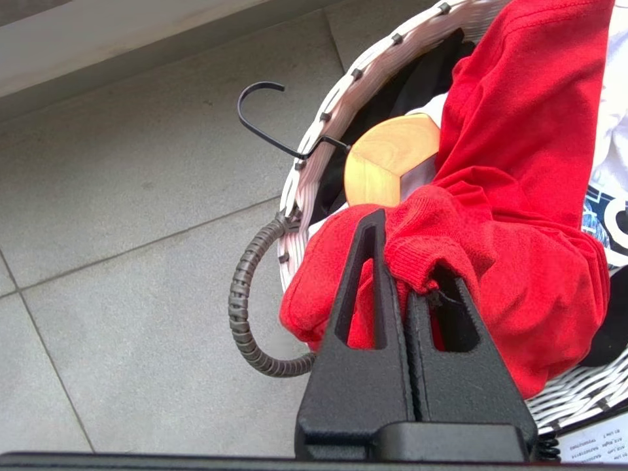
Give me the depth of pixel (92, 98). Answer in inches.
27
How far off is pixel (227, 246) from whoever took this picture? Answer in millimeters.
706
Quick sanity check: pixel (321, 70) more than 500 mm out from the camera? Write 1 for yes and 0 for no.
1
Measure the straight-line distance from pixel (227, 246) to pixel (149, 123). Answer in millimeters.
222
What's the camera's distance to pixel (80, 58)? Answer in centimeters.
52
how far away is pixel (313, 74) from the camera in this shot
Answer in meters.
0.66
